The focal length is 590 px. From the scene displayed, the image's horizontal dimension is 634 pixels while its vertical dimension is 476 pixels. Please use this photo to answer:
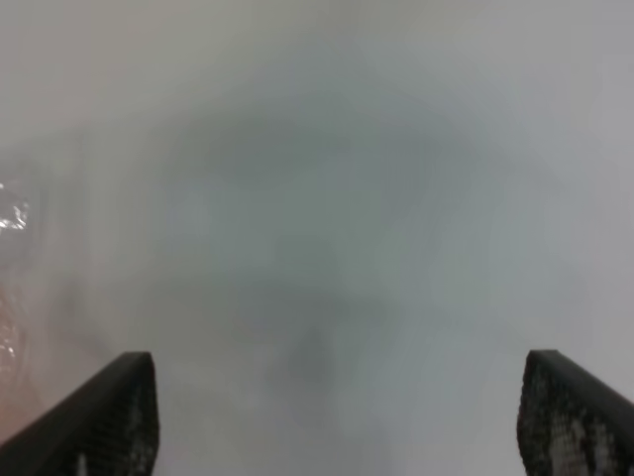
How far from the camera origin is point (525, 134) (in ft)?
0.895

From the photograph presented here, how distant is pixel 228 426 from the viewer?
24.1 cm

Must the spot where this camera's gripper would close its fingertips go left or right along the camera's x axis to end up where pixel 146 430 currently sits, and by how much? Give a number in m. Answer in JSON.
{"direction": "left", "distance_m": 0.038}

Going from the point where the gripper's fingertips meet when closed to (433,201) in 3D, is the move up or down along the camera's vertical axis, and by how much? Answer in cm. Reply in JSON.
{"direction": "up", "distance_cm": 4.9}

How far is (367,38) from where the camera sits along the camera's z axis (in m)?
0.297

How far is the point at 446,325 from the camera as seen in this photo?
24.8cm

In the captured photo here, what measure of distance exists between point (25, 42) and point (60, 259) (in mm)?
124

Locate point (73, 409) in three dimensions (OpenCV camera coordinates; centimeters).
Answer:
(-3.8, 2.6, 9.4)

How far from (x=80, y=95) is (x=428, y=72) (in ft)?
0.563

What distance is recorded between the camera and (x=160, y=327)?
10.13 inches

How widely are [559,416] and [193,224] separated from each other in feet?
0.649

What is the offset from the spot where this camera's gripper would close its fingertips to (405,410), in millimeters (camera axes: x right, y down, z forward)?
(31, 36, 118)

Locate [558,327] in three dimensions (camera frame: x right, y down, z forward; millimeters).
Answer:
(98, 35, 243)

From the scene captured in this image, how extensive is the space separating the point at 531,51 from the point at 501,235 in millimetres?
95

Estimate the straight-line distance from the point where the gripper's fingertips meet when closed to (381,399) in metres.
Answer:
0.127

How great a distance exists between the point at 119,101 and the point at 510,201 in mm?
192

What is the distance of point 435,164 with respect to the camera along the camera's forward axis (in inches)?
10.70

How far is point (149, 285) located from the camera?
264mm

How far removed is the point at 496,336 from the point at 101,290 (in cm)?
17.0

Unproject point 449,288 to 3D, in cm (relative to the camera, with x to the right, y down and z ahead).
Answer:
(5.7, 1.9, 25.3)

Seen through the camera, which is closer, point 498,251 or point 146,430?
point 146,430

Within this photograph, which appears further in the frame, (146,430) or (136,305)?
(136,305)

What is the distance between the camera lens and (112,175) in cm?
28.3

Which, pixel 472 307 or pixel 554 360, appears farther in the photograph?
pixel 472 307

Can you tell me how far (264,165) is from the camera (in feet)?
0.914
